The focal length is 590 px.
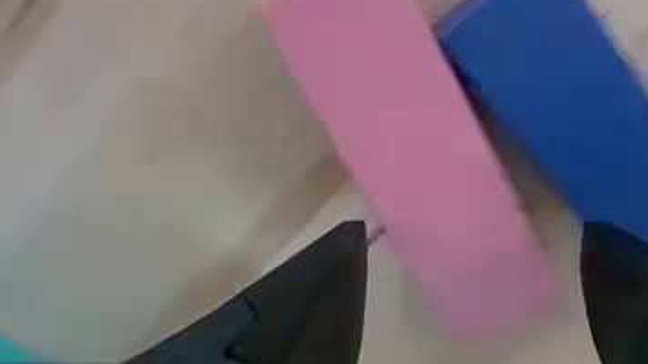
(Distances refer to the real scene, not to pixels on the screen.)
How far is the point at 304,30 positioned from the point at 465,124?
0.029 meters

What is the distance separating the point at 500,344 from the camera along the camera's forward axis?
12.6cm

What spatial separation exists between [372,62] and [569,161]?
38mm

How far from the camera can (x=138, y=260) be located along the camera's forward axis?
0.123m

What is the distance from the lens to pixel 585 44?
0.300ft

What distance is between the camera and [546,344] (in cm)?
12.6

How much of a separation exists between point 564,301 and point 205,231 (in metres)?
0.075

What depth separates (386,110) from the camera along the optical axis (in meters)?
0.094

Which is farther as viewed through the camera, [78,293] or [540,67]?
[78,293]

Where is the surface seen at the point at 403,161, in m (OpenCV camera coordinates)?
(0.013, -0.003, 0.097)

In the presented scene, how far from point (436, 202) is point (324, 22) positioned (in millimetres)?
34

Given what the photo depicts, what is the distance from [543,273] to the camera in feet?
0.330

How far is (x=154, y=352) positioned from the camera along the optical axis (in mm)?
67

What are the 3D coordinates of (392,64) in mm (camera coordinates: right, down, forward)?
(11, -18, 92)

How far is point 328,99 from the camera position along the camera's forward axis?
0.094 metres

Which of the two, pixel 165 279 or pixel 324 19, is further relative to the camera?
pixel 165 279
